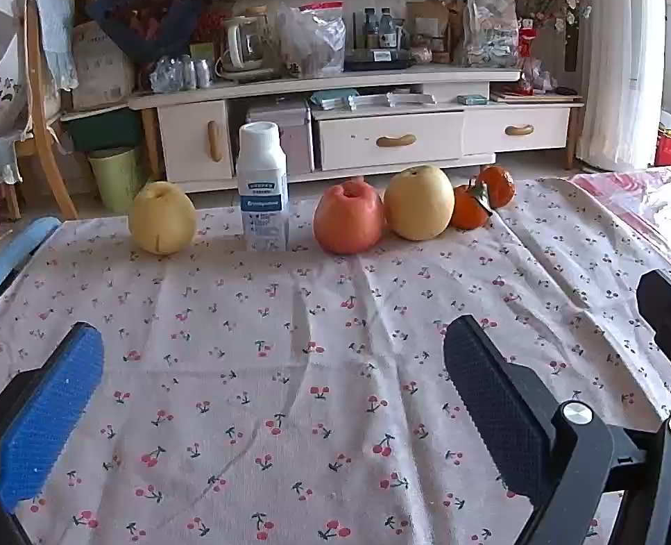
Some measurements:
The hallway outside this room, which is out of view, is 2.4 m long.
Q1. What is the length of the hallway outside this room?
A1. 2.4 m

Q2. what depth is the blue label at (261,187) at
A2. 0.413m

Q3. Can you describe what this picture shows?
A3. A gripper reaches over a table with a cherry-patterned cloth, where several fruits and a white bottle stand in front of a cluttered white cabinet.

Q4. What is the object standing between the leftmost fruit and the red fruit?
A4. A white bottle

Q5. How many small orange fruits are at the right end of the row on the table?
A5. Two

